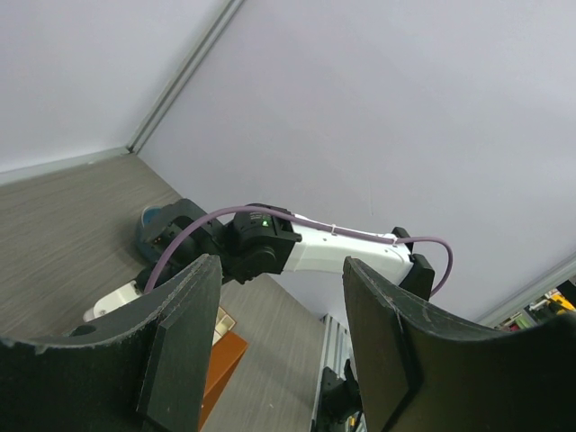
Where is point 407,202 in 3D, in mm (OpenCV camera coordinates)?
(294, -39, 877)

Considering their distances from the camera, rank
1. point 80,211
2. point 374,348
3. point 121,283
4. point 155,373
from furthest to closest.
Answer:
1. point 80,211
2. point 121,283
3. point 374,348
4. point 155,373

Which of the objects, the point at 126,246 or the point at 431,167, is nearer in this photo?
the point at 126,246

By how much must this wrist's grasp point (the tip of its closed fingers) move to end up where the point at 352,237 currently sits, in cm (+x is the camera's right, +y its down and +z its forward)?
(8.9, 0.8, 32.6)

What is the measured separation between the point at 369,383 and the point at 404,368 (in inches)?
1.36

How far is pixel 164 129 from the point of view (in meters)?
0.94

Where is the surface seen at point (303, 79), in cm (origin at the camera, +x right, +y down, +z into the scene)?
(3.5, -32.7, 83.5)

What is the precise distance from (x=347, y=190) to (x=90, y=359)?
34.32 inches

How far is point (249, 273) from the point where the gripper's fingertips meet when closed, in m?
0.27

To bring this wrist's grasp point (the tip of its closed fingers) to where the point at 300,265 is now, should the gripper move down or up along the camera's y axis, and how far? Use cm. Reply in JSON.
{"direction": "down", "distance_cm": 4.0}

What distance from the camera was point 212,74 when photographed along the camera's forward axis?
87.2 cm

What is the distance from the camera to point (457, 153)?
32.14 inches

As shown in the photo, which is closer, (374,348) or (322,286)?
(374,348)

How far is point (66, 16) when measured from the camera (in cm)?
48.6

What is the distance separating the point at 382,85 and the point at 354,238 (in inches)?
18.95

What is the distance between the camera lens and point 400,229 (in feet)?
1.74

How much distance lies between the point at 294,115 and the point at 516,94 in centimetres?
49.0

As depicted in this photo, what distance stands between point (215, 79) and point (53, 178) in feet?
1.41

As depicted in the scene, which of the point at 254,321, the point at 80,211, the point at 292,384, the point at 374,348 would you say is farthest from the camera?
the point at 254,321

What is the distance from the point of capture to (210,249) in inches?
15.84

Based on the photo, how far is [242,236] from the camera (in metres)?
0.41

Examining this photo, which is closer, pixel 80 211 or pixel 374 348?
pixel 374 348

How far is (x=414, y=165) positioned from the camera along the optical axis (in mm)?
845

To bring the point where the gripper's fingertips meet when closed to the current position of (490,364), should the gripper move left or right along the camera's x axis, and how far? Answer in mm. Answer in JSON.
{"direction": "right", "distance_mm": 30}

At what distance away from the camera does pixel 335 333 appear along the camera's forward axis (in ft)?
3.25

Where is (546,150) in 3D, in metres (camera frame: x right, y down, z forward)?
(0.575, -0.150, 0.779)

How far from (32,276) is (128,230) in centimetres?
21.8
